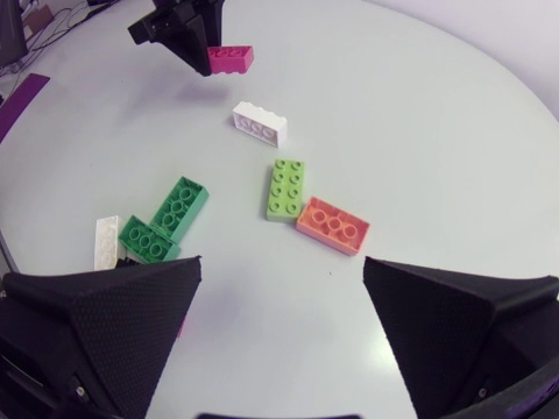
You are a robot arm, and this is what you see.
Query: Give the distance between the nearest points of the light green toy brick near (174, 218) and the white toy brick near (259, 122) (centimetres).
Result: 8.7
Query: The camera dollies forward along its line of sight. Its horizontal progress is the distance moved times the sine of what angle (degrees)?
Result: 23
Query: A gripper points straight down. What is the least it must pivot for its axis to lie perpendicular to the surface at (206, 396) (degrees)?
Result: 0
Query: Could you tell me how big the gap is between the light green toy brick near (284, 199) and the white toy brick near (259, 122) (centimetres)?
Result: 3.1
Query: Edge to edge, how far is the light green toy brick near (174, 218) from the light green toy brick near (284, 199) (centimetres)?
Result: 6.0
